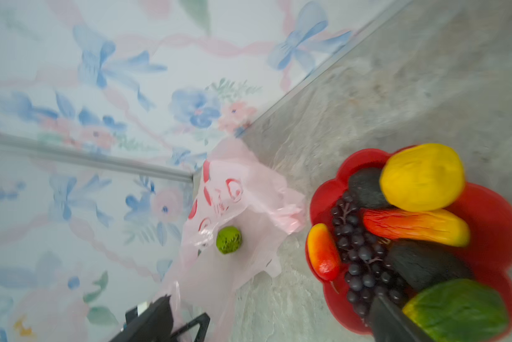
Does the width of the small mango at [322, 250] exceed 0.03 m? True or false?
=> True.
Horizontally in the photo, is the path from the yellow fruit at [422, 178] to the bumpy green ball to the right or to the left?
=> Left.
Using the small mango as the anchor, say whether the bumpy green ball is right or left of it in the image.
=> Left.
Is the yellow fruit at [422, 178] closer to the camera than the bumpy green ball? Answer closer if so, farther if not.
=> Closer.
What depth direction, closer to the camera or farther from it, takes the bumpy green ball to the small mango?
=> Closer.
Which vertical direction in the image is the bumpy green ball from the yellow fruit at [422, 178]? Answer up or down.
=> Down.
